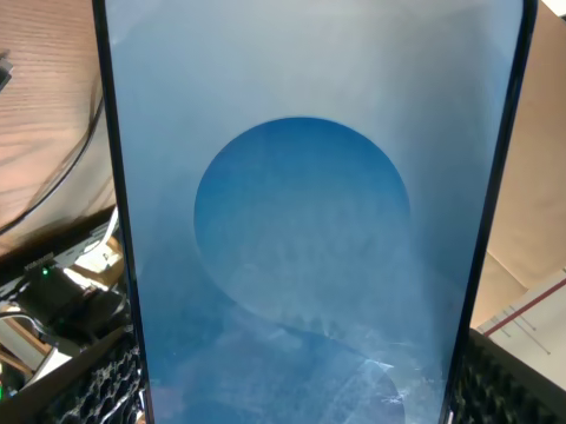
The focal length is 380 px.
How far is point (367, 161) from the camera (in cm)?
6.9
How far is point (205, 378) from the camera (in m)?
0.086
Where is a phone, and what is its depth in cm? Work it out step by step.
Pixel: (310, 113)
Edges: (120, 212), (493, 212)
Size in the image = 493 - 120 = 373 px
Physical size ≈ 7.1 cm
Depth = focal length * physical size / size in the image = 380 * 7.1 / 373 = 7.2 cm
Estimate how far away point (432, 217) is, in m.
0.072
